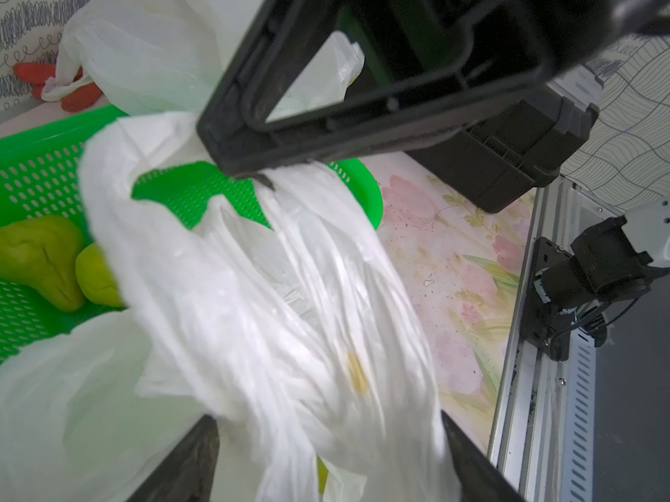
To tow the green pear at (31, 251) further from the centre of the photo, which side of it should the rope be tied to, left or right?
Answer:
left
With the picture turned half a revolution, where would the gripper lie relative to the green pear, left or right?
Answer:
left
